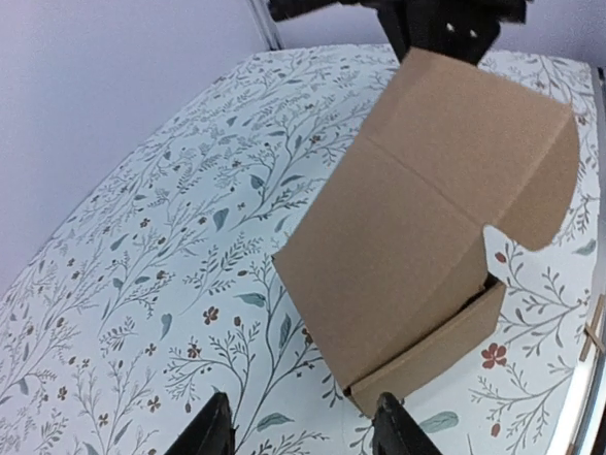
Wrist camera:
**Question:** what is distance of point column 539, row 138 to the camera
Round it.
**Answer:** Around 0.11 m.

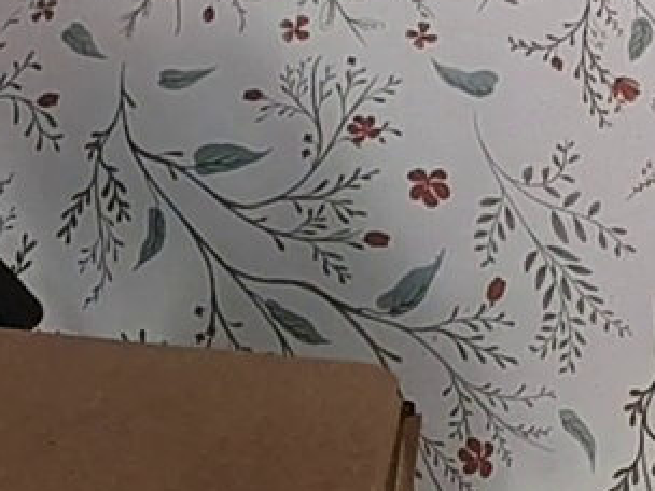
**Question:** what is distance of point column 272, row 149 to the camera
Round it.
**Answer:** Around 0.30 m.

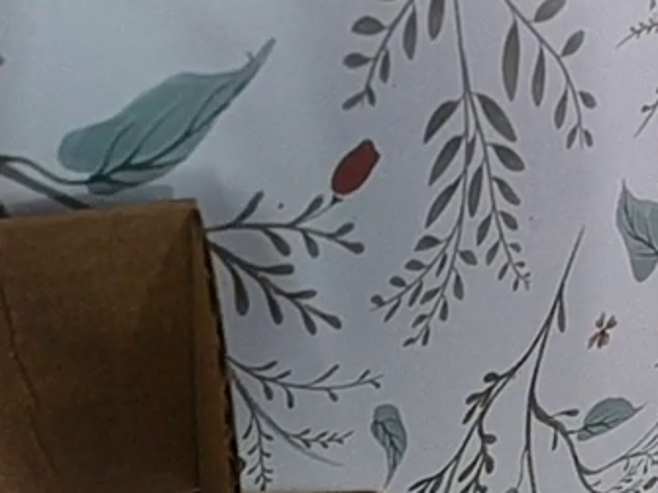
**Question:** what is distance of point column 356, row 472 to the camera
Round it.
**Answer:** Around 0.14 m.

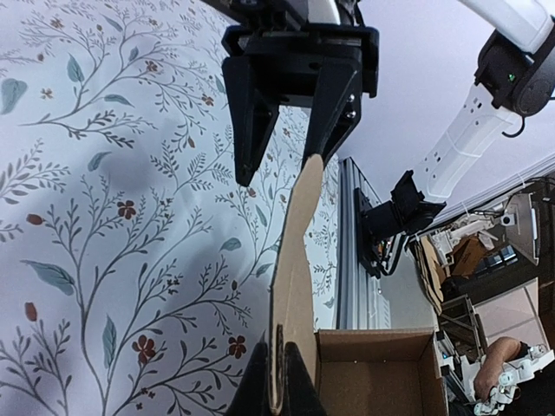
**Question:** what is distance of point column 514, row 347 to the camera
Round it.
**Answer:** Around 0.69 m.

